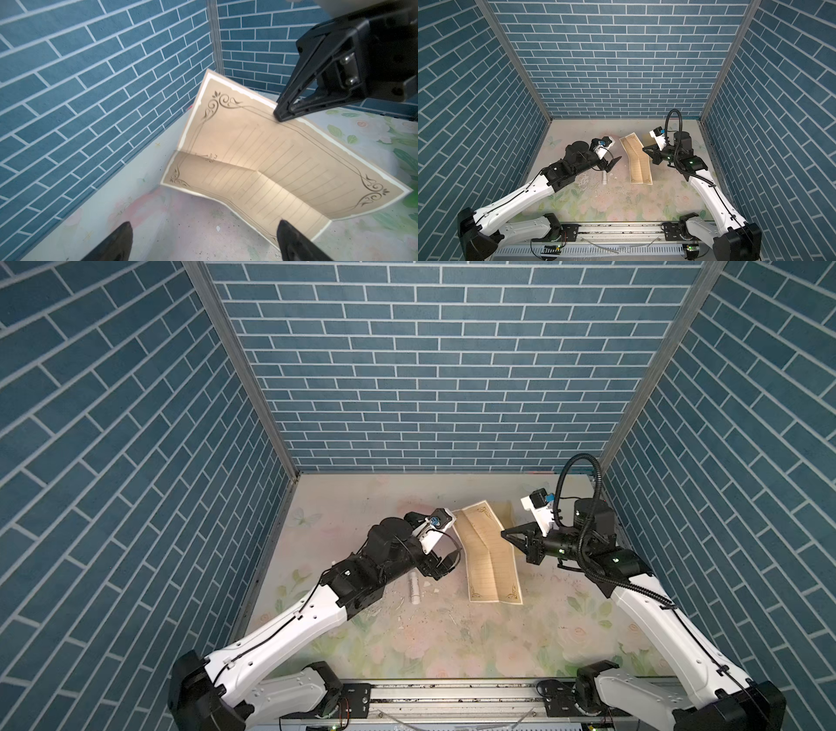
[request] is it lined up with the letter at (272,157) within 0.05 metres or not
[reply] no
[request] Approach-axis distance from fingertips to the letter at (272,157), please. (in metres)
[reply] approximately 0.099 metres
